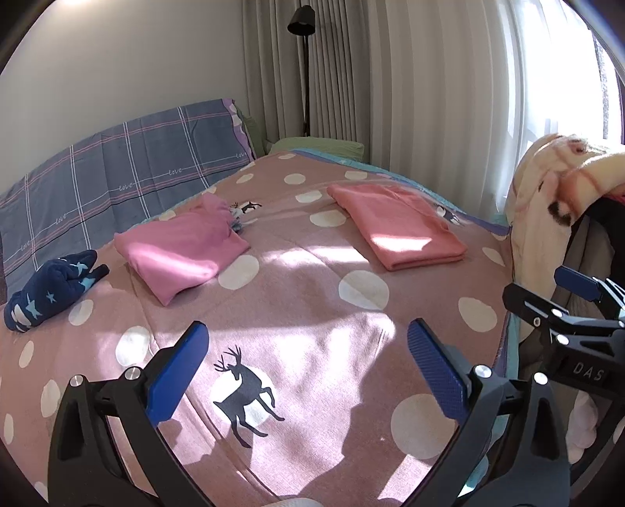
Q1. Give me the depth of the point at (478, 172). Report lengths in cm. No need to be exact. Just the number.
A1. 79

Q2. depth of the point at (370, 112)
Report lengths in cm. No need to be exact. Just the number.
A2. 97

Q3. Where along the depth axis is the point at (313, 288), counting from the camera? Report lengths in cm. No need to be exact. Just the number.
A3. 31

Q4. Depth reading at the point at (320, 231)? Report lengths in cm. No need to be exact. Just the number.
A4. 41

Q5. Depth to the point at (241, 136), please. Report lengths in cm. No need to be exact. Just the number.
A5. 115

